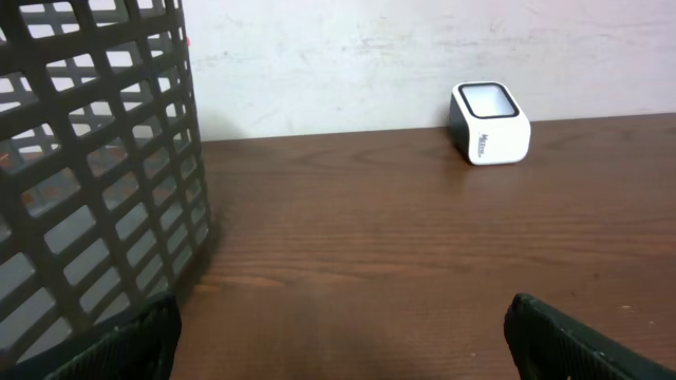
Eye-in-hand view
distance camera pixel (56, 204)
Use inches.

Pixel (56, 204) lies at roughly 6.3 in from the camera.

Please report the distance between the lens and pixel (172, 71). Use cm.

From the lens, pixel (172, 71) is about 23.8 cm away.

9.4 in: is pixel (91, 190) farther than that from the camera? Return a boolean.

False

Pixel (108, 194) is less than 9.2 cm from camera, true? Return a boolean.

False

